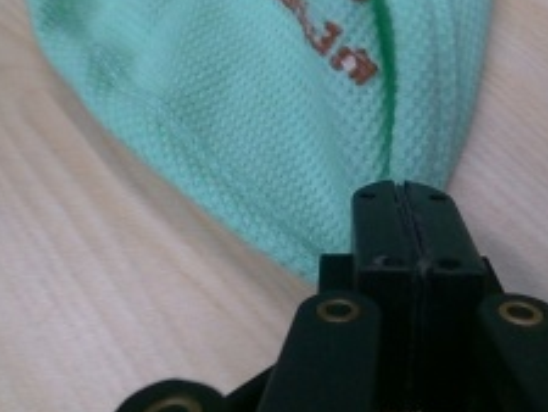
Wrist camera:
Operator: Could you estimate how far the spot at x=439, y=6 is from the camera, in centimeters? Leave out the unit.
Robot: 11.0
Operator: What's the z-distance of the green cloth near x=244, y=49 from the camera, in centimeters? Leave out the unit.
Robot: 12.2
Operator: I want to know how far the spot at x=395, y=232 is from the camera. Measure in centimeters. Leave out the unit.
Robot: 8.0
Operator: Which is the closer of the two, the spot at x=147, y=249 or the spot at x=23, y=28?
Robot: spot at x=147, y=249
Operator: What's the distance to the spot at x=317, y=88 from the camera position, in centimeters? Leave out the unit.
Robot: 10.9
Operator: Does the gap between the lens and the spot at x=140, y=86 exceed 32 cm? Yes or no?
Robot: no
Operator: I'd like the distance from the camera to the spot at x=1, y=401. Measure in centimeters. Leave out the unit.
Robot: 12.7
